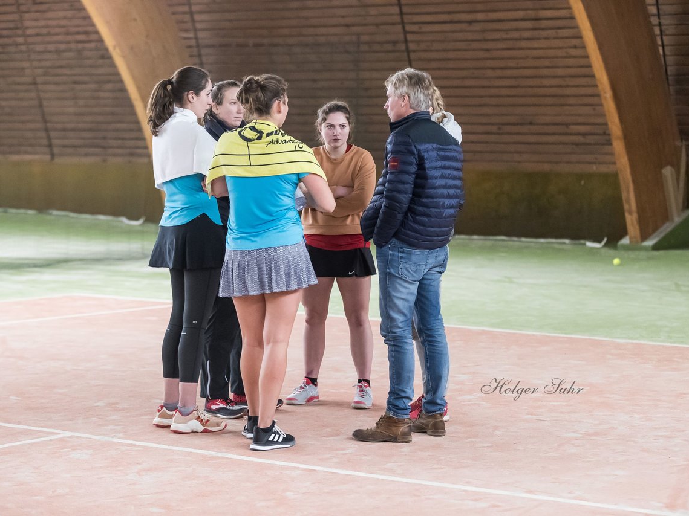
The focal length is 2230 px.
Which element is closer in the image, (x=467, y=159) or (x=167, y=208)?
(x=167, y=208)

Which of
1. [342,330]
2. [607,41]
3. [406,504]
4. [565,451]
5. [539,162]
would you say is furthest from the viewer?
[539,162]

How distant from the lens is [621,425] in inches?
380

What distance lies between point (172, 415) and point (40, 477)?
1.73 metres

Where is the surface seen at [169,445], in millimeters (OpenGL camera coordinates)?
(-700, -752, -8912)

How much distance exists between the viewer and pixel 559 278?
21.6 m

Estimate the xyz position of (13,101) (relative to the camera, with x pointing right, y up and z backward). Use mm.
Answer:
(-5255, 2493, -35359)

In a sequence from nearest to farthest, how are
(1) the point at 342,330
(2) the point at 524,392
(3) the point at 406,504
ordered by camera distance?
1. (3) the point at 406,504
2. (2) the point at 524,392
3. (1) the point at 342,330

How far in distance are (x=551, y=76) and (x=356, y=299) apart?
17.4 m

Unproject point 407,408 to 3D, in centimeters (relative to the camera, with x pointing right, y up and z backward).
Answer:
(26, -62, -916)

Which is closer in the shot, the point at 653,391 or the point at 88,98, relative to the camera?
the point at 653,391

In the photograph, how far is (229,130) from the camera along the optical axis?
377 inches

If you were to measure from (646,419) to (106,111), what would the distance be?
2492cm

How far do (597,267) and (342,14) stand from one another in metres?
7.10

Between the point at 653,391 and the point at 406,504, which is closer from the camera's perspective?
the point at 406,504

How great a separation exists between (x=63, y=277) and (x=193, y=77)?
12.2 m

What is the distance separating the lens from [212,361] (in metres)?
10.1

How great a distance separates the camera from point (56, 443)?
29.3 ft

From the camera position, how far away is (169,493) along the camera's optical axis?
7483 millimetres

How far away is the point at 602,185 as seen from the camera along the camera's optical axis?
28776mm

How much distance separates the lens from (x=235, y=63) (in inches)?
1232

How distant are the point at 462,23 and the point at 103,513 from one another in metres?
21.3

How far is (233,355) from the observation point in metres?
10.5
